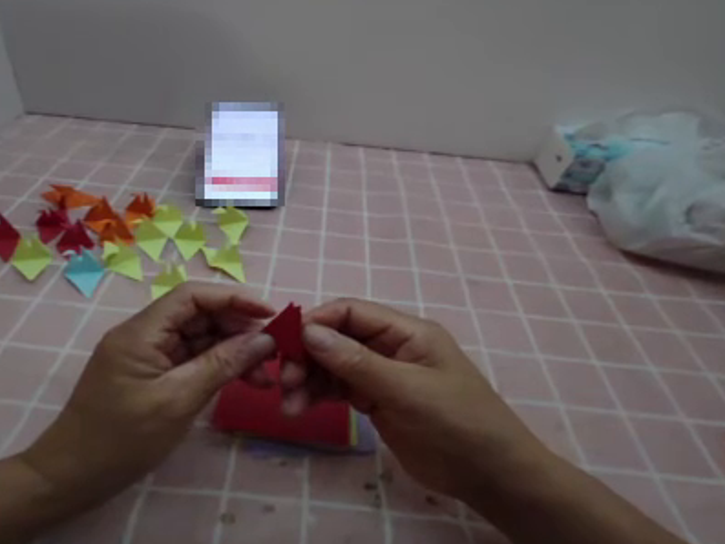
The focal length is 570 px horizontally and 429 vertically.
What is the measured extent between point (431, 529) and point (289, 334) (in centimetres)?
14.3

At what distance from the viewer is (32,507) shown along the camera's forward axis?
238mm

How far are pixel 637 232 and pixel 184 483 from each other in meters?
0.448

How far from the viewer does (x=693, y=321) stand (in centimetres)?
50.8

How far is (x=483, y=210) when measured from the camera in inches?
23.57

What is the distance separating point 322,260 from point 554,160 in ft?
1.062

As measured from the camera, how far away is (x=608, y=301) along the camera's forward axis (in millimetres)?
509

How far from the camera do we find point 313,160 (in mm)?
637

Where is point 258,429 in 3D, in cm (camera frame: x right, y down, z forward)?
(-5.9, 11.3, 32.8)

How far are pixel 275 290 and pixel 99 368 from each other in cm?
20.7

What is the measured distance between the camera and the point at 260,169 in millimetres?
537

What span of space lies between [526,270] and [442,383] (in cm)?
28.3

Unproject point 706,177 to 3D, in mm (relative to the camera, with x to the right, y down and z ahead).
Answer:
(303, -116, 548)

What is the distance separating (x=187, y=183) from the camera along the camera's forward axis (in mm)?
545

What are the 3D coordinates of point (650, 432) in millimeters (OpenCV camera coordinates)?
(172, 126, 404)

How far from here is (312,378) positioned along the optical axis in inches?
11.75

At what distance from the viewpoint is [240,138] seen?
0.550 m

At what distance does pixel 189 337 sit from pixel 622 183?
48.3 cm
